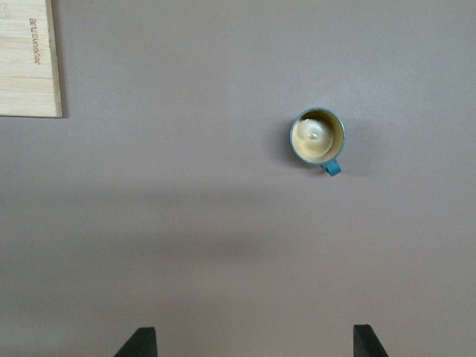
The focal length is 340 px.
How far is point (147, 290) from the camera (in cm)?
66.0
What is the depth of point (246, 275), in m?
0.646
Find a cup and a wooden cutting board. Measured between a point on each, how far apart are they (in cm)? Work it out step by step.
Cup: at (317, 133), depth ≈ 58.6 cm
Wooden cutting board: at (29, 78), depth ≈ 56.9 cm
Difference in the image plane ≈ 50.4 cm
Depth difference = 58.6 - 56.9 = 1.7 cm
Distance = √(difference in the image plane² + depth difference²) = √(50.4² + 1.7²) = 50.4 cm
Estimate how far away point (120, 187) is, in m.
0.619
